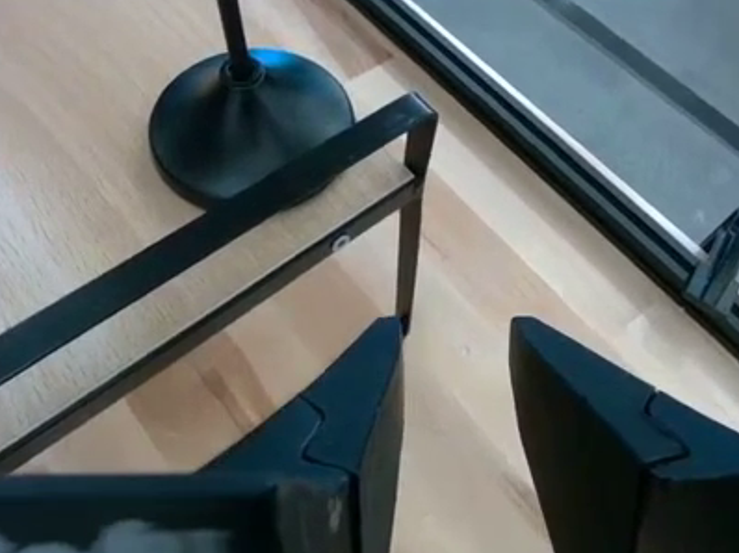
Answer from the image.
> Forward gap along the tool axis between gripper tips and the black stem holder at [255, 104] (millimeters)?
98 mm
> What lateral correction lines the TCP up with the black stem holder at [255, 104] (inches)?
left: 2.4 in
